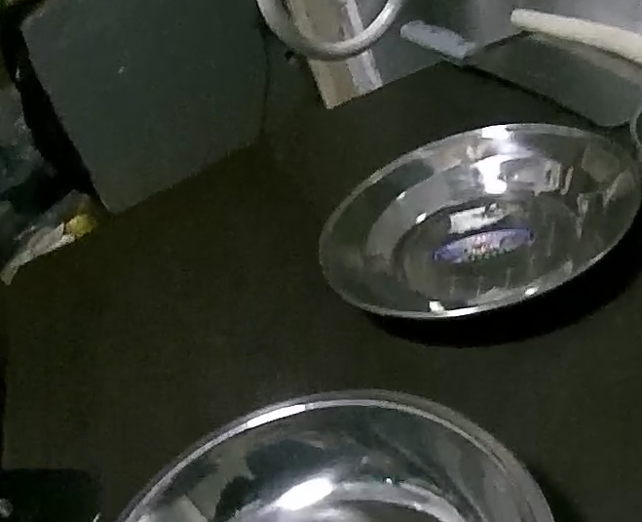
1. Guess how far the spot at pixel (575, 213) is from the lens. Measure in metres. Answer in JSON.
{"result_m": 0.341}
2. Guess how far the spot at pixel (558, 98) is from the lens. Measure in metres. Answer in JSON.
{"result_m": 0.455}
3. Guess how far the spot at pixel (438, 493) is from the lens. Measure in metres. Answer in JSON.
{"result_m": 0.222}
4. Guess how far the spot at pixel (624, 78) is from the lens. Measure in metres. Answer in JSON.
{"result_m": 0.450}
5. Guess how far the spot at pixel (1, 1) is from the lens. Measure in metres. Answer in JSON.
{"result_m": 1.727}
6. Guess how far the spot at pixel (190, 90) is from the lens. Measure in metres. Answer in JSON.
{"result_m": 1.136}
